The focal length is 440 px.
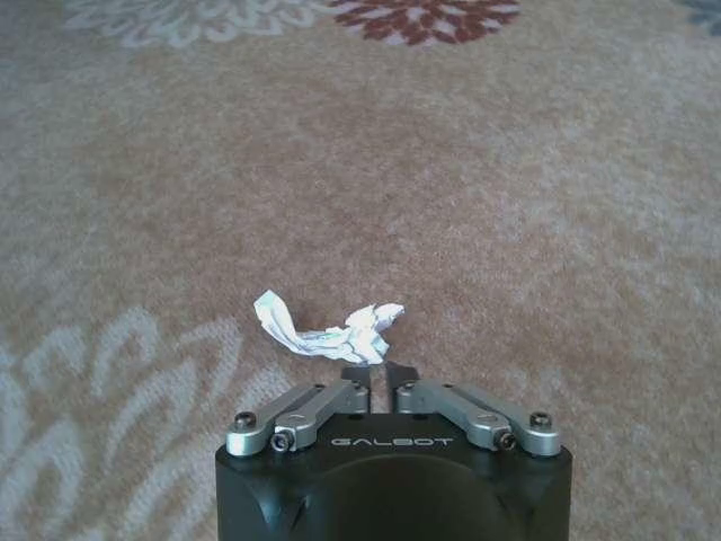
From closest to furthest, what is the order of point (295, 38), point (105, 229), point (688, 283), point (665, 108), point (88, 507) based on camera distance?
point (88, 507) → point (688, 283) → point (105, 229) → point (665, 108) → point (295, 38)

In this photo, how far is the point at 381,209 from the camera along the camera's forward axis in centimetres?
33.4

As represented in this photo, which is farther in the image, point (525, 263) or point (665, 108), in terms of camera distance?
point (665, 108)

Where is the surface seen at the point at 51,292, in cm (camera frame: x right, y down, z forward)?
(-21.1, 1.3, 30.2)

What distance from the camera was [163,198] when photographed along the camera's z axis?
352 mm

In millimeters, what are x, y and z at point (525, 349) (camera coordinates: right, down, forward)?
(101, 46, 261)

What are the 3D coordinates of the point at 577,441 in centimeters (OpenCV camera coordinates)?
(11.7, 8.8, 22.9)

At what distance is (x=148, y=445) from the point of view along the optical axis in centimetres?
23.7

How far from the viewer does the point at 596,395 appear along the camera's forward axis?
0.243 metres

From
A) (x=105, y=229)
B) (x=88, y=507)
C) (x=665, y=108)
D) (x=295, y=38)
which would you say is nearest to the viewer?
(x=88, y=507)

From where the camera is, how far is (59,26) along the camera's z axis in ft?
1.775

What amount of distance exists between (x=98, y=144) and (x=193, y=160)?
0.098 m

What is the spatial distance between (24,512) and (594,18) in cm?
65.7

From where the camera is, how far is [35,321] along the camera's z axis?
28.8 cm

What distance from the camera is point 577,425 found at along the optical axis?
23.4 centimetres

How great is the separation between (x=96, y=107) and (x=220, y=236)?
23.6 centimetres

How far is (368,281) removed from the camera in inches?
11.65

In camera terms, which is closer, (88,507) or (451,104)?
(88,507)

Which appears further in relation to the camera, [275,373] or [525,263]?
[525,263]

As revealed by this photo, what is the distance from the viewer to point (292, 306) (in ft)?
0.942

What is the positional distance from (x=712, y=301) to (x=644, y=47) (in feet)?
1.041

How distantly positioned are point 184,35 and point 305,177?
0.992 ft

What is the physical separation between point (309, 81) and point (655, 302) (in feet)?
1.178
